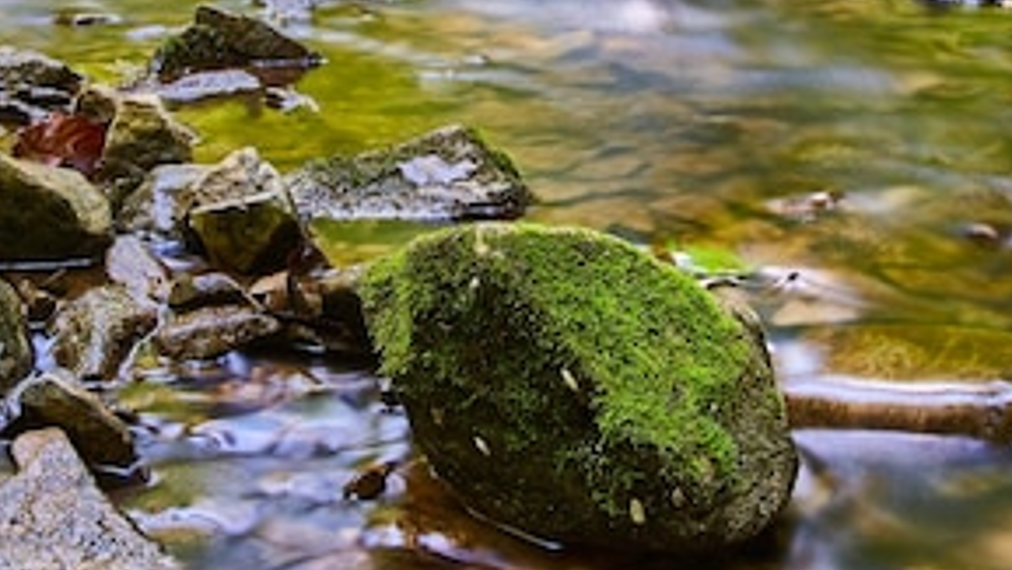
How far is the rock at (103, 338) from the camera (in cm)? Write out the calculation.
Opposite edges: (49, 325), (157, 325)
Actual span ~ 20.3 cm
Apparent span = 157 - 49 = 108 px
Focal length ~ 1490 px
Depth = focal length * actual span / apparent span = 1490 * 20.3 / 108 = 280.1 cm
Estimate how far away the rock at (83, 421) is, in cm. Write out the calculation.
Opposite edges: (18, 388), (138, 457)
Actual span ~ 22.8 cm
Apparent span = sqrt((138 - 18)**2 + (457 - 388)**2) = 138 px
Depth = focal length * actual span / apparent span = 1490 * 22.8 / 138 = 246.2 cm
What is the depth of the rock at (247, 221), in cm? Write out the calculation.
Opposite edges: (230, 153), (287, 270)
Actual span ~ 27.1 cm
Apparent span = sqrt((287 - 230)**2 + (270 - 153)**2) = 130 px
Depth = focal length * actual span / apparent span = 1490 * 27.1 / 130 = 310.6 cm
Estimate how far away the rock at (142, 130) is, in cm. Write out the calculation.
Opposite edges: (74, 107), (193, 160)
Actual span ~ 32.1 cm
Apparent span = sqrt((193 - 74)**2 + (160 - 107)**2) = 130 px
Depth = focal length * actual span / apparent span = 1490 * 32.1 / 130 = 367.9 cm
